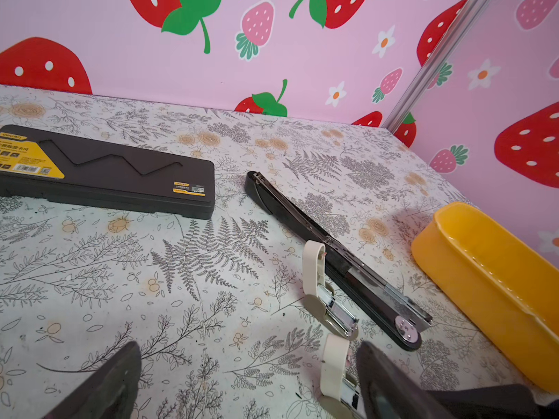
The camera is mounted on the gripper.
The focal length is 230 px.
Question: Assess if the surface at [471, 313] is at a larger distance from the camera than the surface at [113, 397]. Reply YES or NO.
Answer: YES.

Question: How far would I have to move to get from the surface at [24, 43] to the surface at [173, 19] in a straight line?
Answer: Around 23.1 cm, point to point.

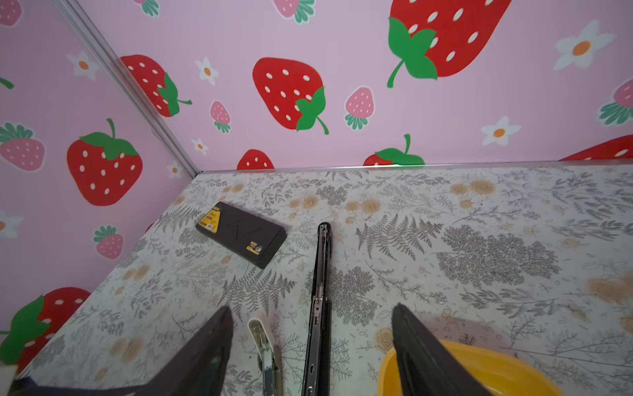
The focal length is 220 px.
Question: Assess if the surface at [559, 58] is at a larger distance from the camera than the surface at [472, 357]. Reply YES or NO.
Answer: YES.

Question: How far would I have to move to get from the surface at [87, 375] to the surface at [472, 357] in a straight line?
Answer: Around 61.5 cm, point to point.

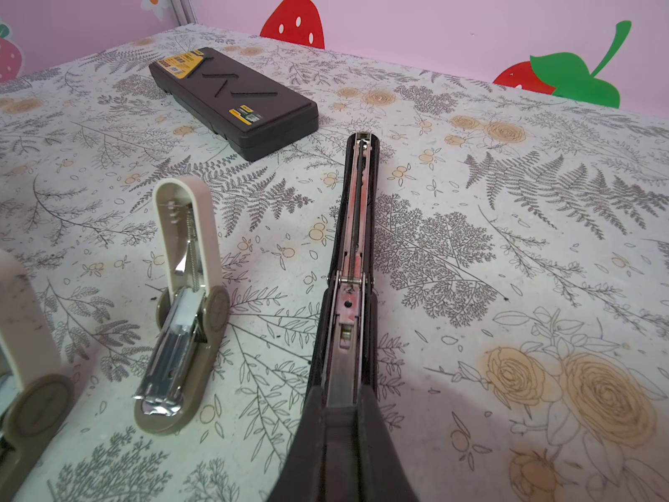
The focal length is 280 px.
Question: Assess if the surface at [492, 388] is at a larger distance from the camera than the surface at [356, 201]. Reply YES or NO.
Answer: NO.

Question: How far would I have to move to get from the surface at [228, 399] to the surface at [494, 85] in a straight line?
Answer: Around 42.8 cm, point to point.

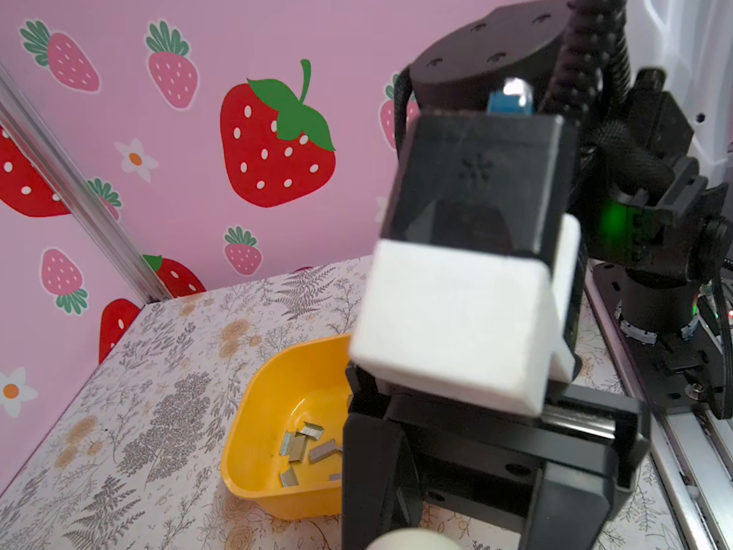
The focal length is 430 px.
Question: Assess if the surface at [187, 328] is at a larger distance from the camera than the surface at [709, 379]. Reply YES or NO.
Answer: YES.

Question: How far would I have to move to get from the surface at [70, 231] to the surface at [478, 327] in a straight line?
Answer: Around 85.3 cm, point to point.

